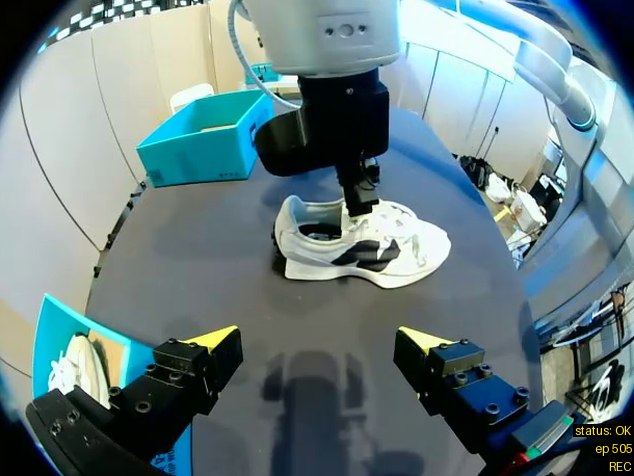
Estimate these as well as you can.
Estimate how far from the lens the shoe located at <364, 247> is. Around 11.3 in.
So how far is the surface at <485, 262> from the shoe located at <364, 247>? Around 12.1 in.
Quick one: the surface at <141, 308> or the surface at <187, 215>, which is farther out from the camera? The surface at <187, 215>.
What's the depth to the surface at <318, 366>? Around 10.1 in.
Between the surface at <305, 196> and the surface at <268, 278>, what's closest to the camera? The surface at <268, 278>.
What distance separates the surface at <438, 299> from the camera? Around 12.4 in.
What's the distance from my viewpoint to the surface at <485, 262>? Around 14.3 in.
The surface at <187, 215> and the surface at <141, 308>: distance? Around 8.7 in.
